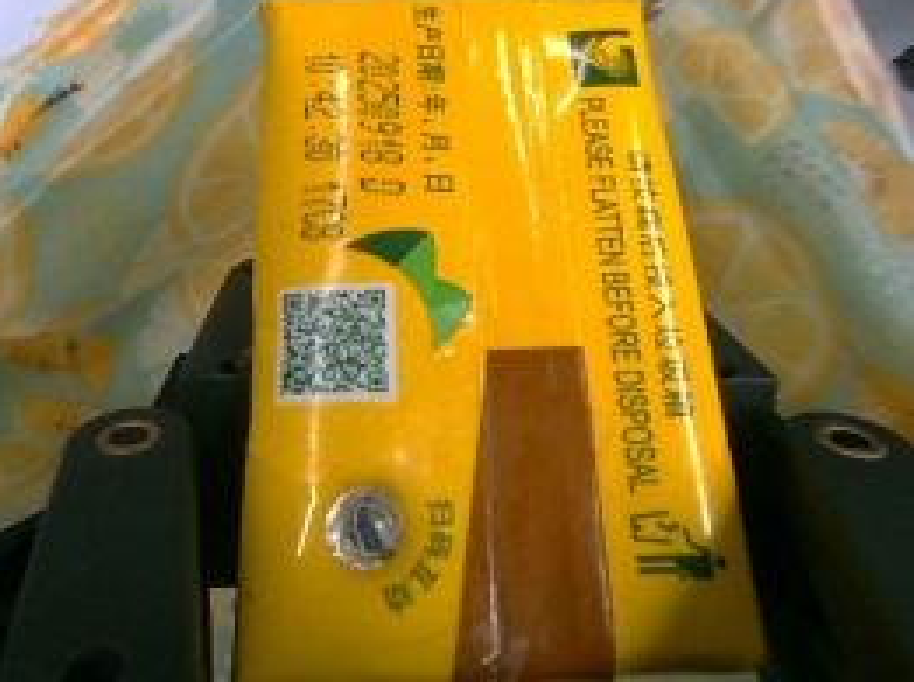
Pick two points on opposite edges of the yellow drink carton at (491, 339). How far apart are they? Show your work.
Real size ≈ 4.3 cm
Edges: (253, 339), (705, 339)
Size in the image = 705 - 253 = 452 px
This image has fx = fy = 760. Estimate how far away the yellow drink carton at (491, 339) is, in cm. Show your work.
Distance from the camera = focal length · real size / size in the image = 760 · 4.3 / 452 = 7.2 cm
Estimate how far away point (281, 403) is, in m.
0.07
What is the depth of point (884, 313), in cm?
13.4
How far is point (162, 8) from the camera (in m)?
0.19
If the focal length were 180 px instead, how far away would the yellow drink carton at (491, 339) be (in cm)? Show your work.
Distance from the camera = focal length · real size / size in the image = 180 · 4.3 / 452 = 1.7 cm
